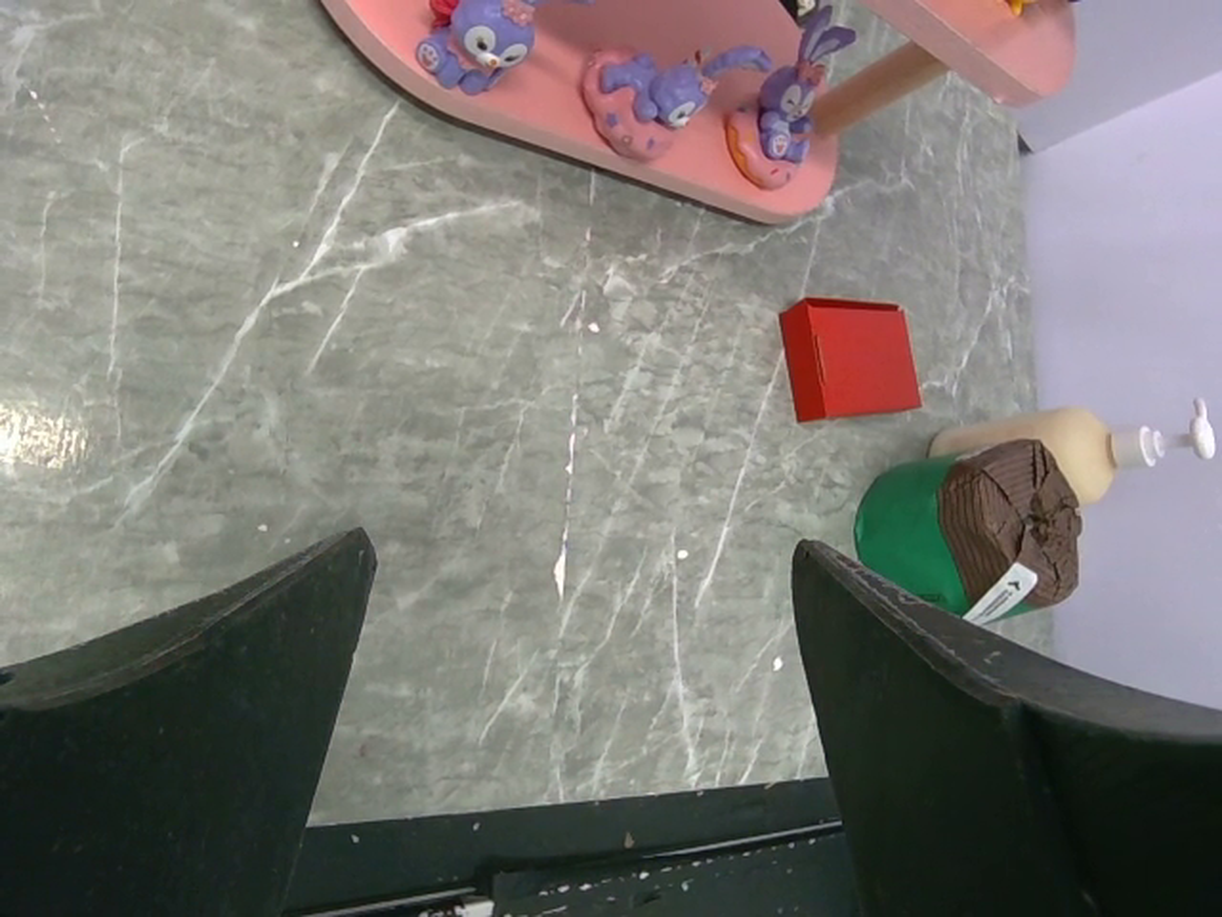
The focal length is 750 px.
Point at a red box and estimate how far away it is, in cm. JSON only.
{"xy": [846, 348], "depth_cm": 53.6}
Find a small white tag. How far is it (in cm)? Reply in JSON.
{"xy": [1020, 577], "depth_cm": 46.6}
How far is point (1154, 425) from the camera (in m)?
0.745
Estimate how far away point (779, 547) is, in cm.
50.1
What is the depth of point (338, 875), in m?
0.316
